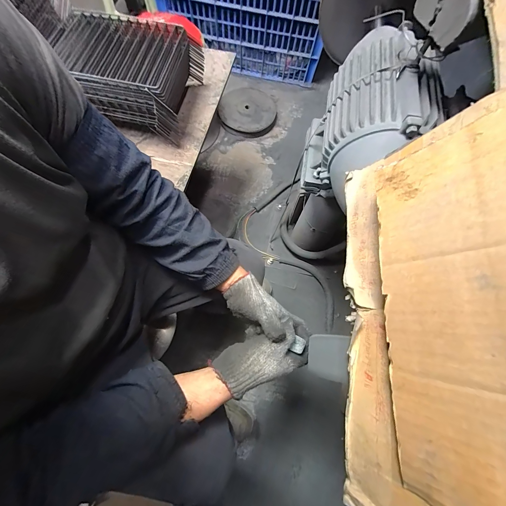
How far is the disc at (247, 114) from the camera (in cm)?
126.6
